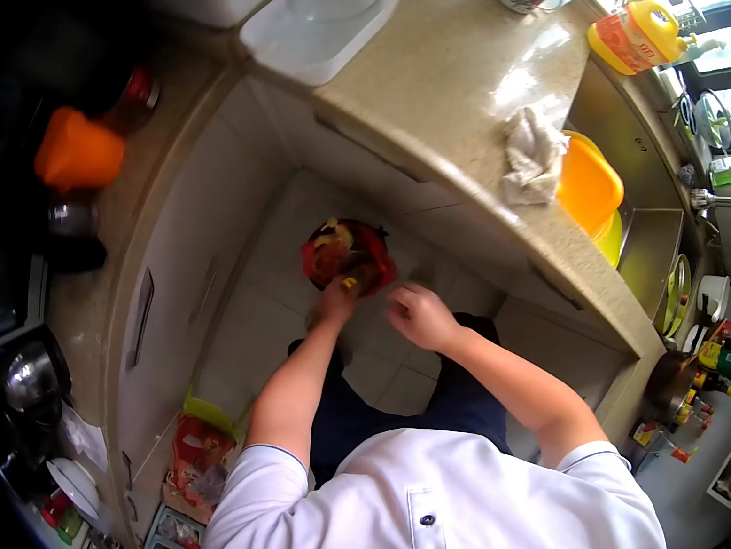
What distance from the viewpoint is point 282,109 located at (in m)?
0.564

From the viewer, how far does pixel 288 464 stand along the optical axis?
10.90 inches

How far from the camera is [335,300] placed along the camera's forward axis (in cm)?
60.0

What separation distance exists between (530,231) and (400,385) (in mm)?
915

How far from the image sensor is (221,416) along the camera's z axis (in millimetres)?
829

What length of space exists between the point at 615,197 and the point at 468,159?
1.212ft

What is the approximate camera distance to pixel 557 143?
0.292 m

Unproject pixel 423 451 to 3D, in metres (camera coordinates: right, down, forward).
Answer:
(0.063, 0.211, 0.293)

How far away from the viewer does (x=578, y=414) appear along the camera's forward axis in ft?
0.850

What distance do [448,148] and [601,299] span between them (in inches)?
15.00

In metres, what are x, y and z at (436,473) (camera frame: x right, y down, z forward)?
(0.068, 0.208, 0.242)

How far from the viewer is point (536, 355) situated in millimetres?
788

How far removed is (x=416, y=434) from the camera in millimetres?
339

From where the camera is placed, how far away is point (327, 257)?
807 mm

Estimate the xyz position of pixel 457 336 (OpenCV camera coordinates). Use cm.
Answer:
(13.3, 9.2, 40.2)

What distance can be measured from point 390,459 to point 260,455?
15.1cm
